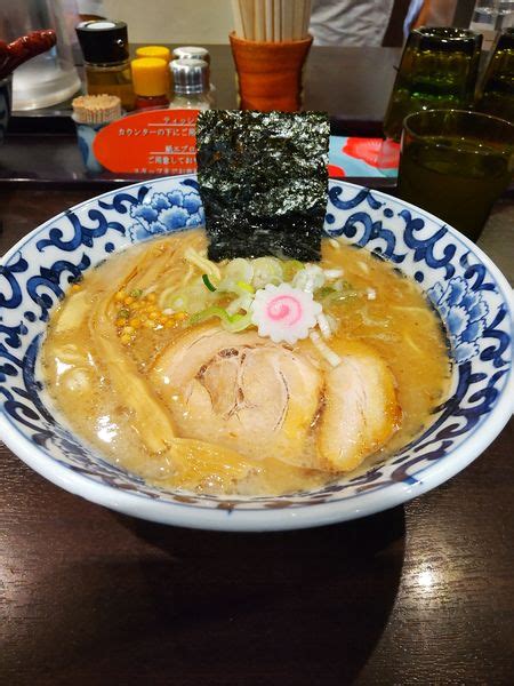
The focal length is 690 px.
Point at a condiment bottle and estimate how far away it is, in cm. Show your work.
Pixel: (106, 60)
Endpoints: (96, 21), (125, 109)
Size in the image = sqrt((125 - 96)**2 + (109 - 21)**2) = 93 px
Real size ~ 7.9 cm
Depth = focal length * real size / size in the image = 690 * 7.9 / 93 = 58.6 cm
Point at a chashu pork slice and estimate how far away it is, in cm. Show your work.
Pixel: (241, 392)
Endpoints: (159, 358), (312, 422)
Size in the image = sqrt((312 - 159)**2 + (422 - 358)**2) = 166 px
Real size ~ 8.6 cm
Depth = focal length * real size / size in the image = 690 * 8.6 / 166 = 35.7 cm
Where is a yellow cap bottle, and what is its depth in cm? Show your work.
Pixel: (150, 82)
Endpoints: (147, 57), (152, 106)
Size in the image = sqrt((152 - 147)**2 + (106 - 57)**2) = 49 px
Real size ~ 4.3 cm
Depth = focal length * real size / size in the image = 690 * 4.3 / 49 = 60.6 cm
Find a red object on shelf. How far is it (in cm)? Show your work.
Pixel: (150, 143)
Endpoints: (93, 149), (195, 137)
Size in the image = sqrt((195 - 93)**2 + (149 - 137)**2) = 103 px
Real size ~ 7.7 cm
Depth = focal length * real size / size in the image = 690 * 7.7 / 103 = 51.6 cm
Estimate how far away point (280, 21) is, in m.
0.541
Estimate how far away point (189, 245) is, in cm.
45.0
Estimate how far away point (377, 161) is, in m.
0.576
